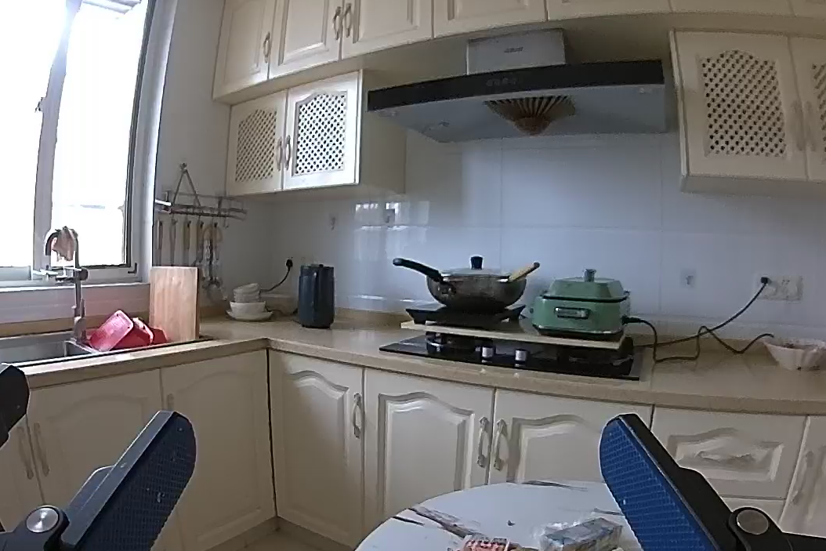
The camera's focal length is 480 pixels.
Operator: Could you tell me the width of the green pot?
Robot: Approximately 14.4 cm.
